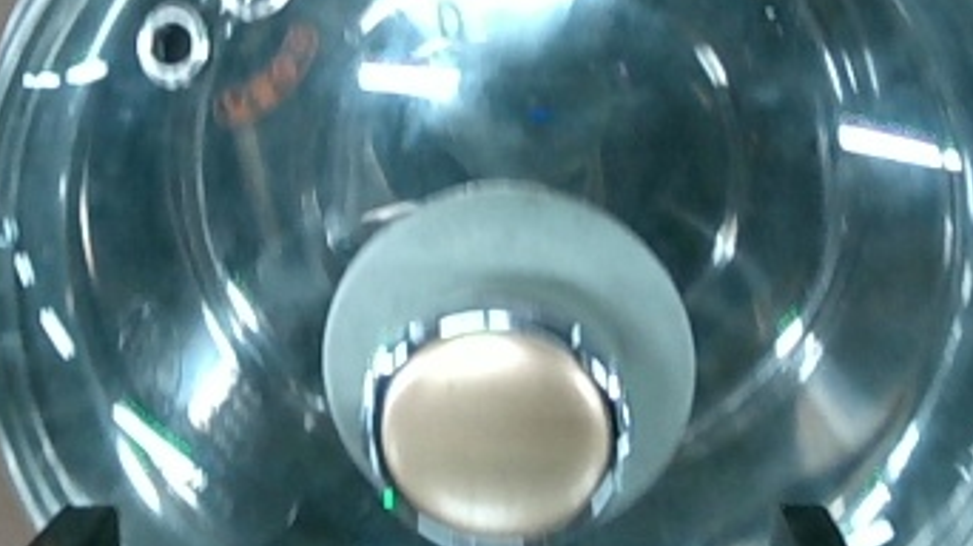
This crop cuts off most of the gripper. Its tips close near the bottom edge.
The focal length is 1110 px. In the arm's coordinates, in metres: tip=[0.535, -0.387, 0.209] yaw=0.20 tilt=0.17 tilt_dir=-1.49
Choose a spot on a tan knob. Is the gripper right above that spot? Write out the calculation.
Tan knob: at (499, 433)
Going straight down, the gripper lands at: (457, 466)
Gap right in the picture: about 0.007 m
Gap up in the picture: about 0.006 m
Picture right, in the arm's axes = (cos(yaw), sin(yaw)) = (cos(0.20), sin(0.20)) = (0.980, 0.199)
Picture up, in the arm's axes = (-sin(yaw), cos(yaw)) = (-0.199, 0.980)
Move = gap right * picture right + gap up * picture up = 0.007 * (0.980, 0.199) + 0.006 * (-0.199, 0.980) = (0.006, 0.007) m
New position = tip + move = (0.535, -0.387) + (0.006, 0.007) = (0.541, -0.380) m
Distance to move = sqrt(0.006^2 + 0.007^2) = 0.009 m
Lined up (within 0.02 m)? 0.009 < 0.02, so yes
